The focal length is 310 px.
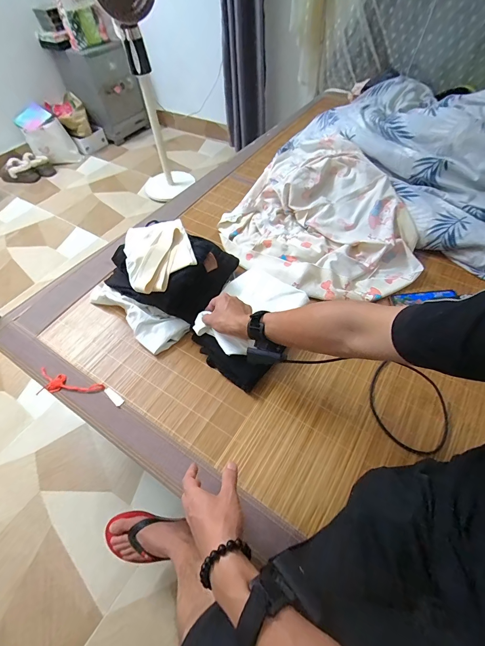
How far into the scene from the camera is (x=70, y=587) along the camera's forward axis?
31.74 inches

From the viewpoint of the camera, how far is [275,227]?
91.0 cm

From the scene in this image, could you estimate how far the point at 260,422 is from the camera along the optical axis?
1.984 feet

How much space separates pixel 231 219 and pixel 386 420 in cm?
69.1

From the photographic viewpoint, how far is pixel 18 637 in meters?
0.75

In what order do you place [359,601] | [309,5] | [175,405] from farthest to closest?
[309,5], [175,405], [359,601]

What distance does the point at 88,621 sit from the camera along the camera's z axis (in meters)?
0.76

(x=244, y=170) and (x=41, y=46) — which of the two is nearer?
(x=244, y=170)

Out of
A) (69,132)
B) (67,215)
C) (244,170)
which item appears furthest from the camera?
(69,132)

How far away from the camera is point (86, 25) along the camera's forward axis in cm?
190.1

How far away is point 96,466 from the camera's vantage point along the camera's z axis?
96.6 centimetres

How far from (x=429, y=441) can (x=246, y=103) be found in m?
1.99

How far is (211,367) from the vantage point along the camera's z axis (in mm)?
673

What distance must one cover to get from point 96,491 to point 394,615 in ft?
2.79

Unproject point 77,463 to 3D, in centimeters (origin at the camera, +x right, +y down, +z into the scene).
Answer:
(-52.2, 44.5, 97.5)

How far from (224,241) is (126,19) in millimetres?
1164

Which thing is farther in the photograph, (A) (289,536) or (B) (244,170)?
(B) (244,170)

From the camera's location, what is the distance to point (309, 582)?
424 millimetres

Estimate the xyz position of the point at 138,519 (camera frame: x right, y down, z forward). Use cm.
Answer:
(-25.0, 47.4, 74.2)

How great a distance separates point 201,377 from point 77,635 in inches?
28.16

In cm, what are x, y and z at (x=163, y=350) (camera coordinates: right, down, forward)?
(-18.2, 6.3, 70.8)

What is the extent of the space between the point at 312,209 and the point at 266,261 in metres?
0.24

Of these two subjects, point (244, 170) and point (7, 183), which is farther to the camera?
point (7, 183)
